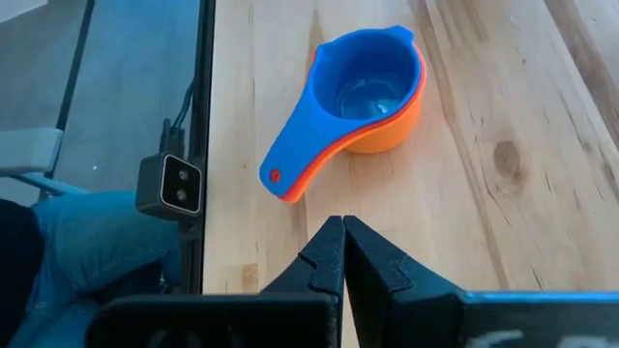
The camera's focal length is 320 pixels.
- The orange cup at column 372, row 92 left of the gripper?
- no
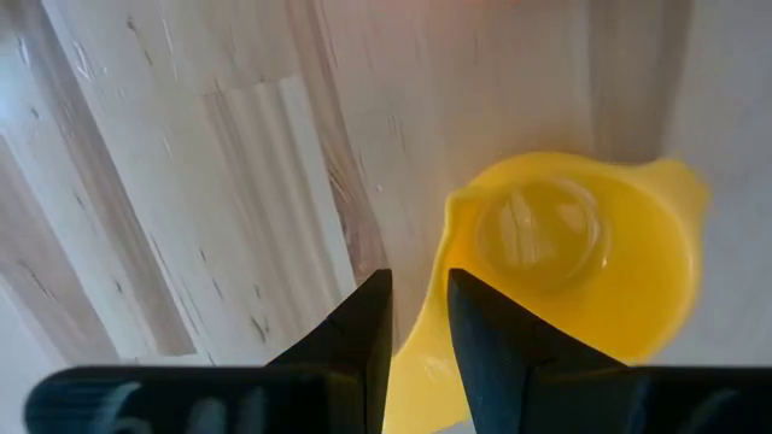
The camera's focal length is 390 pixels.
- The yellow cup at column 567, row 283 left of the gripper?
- no
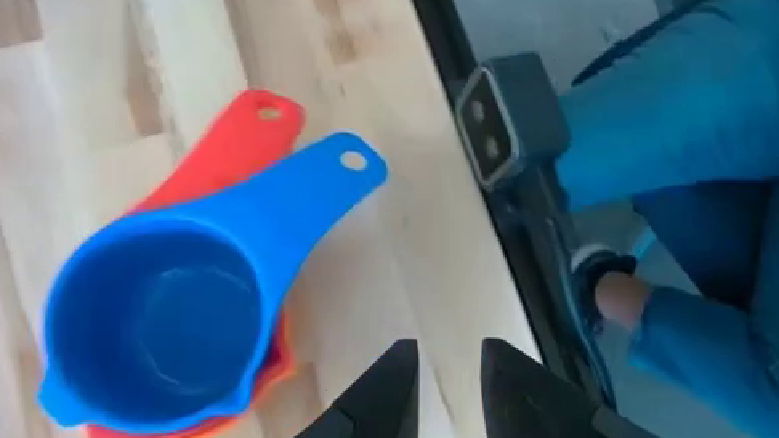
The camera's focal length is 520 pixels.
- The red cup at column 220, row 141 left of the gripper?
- yes
